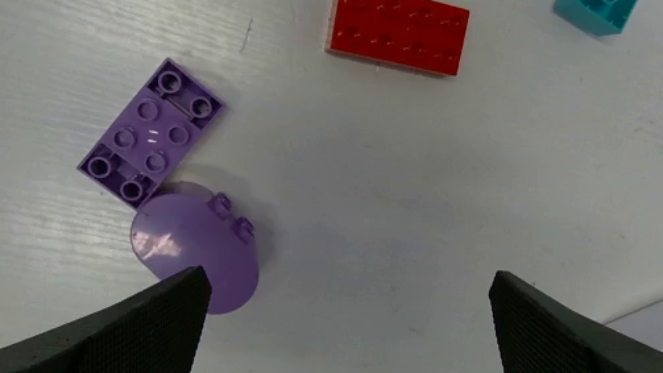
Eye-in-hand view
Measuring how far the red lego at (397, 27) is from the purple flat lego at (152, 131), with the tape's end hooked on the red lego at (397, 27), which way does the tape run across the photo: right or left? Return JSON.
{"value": "left"}
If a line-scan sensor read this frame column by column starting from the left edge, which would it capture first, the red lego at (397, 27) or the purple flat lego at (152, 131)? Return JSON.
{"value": "the purple flat lego"}
